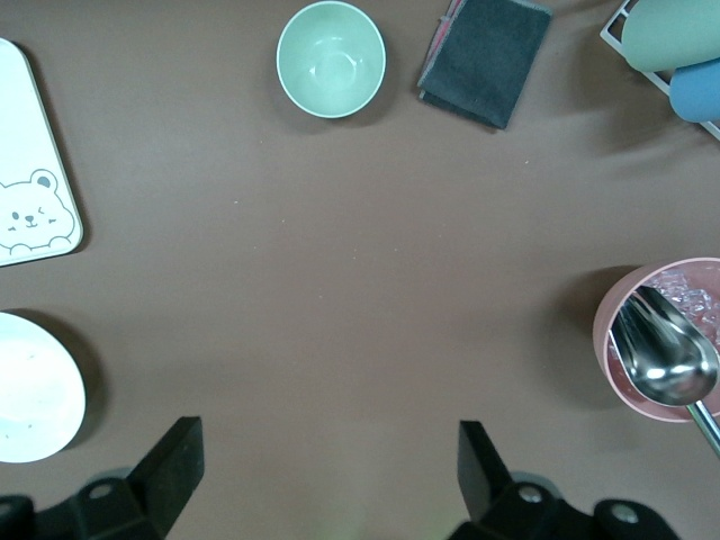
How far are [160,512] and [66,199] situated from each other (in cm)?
57.8

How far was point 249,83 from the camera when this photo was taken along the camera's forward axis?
0.534 meters

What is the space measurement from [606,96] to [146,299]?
0.649 metres

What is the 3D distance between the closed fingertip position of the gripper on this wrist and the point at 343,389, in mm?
464

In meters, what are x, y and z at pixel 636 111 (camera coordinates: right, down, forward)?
(0.335, -0.196, 0.528)

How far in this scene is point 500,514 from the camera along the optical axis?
98 millimetres

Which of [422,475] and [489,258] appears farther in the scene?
[422,475]

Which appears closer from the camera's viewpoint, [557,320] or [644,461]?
[557,320]

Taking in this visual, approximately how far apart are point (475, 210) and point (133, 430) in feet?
1.906

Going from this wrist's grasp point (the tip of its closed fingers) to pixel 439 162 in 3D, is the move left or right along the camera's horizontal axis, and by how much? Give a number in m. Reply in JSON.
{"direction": "right", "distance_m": 0.107}

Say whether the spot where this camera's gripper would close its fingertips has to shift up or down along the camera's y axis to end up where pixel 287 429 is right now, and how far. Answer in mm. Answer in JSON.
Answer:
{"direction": "down", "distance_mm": 168}

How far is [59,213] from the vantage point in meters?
0.568

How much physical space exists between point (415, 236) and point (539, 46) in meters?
0.270

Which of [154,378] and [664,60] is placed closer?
[664,60]

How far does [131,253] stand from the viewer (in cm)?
58.3

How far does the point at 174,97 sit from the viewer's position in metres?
0.539

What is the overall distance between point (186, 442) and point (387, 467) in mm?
562

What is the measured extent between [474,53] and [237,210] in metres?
0.346

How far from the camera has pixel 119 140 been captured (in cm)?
55.1

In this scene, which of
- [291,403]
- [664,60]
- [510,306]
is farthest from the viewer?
[291,403]

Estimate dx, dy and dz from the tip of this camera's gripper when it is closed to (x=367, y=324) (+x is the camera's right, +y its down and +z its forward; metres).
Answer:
(0.017, 0.012, 0.430)

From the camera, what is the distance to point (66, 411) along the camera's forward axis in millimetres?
611

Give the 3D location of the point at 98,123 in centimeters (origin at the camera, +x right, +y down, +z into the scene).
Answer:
(-33.6, -18.9, 54.8)

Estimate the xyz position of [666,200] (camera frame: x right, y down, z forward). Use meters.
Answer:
(0.387, -0.090, 0.549)

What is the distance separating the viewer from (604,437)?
619mm

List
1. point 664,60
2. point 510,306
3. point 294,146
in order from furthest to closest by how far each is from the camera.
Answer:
point 510,306, point 294,146, point 664,60

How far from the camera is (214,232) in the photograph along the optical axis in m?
0.573
